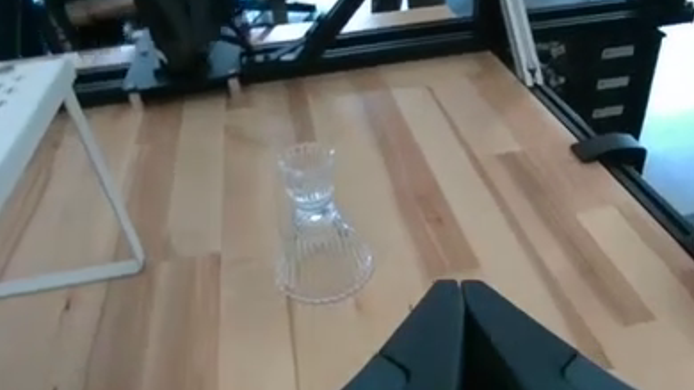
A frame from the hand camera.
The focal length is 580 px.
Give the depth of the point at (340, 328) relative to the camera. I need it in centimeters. 36.4
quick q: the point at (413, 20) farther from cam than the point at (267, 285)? Yes
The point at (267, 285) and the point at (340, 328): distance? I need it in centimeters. 6.9
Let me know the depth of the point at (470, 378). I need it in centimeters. 8.7
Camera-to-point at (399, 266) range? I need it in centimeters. 40.5
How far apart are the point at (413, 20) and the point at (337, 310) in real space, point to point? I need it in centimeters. 53.5
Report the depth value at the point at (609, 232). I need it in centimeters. 40.9
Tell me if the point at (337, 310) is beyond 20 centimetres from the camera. Yes
